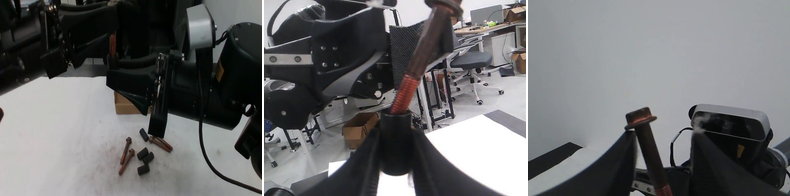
Say which is more distant from the camera: point (463, 93) or the sleeve at (395, 139).
[A] point (463, 93)
[B] the sleeve at (395, 139)
Answer: A
Any idea how far point (473, 23) is from the sleeve at (395, 139)?
[A] 16.78 m
[B] 8.34 m
[C] 4.15 m
[D] 33.74 m
Answer: C
Which one's further back, point (421, 41) or point (417, 93)?
[A] point (417, 93)
[B] point (421, 41)
Answer: A
Point (293, 179) is further than point (324, 58) by how much?
[A] 1.72 m
[B] 0.98 m
Answer: A
What depth does the camera see point (398, 147) at?
[A] 0.10 m
[B] 0.25 m
[C] 0.16 m
Answer: A
